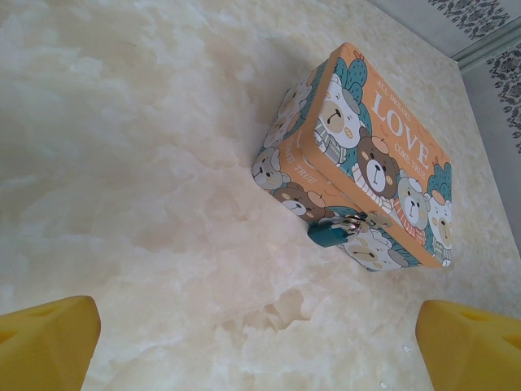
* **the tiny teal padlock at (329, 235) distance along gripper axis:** 0.157 m
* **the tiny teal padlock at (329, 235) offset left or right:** right by 0.060 m
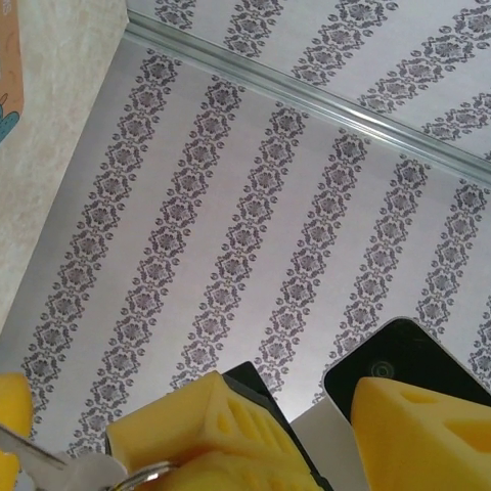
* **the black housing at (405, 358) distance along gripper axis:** 0.039 m
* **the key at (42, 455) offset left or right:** left by 0.027 m
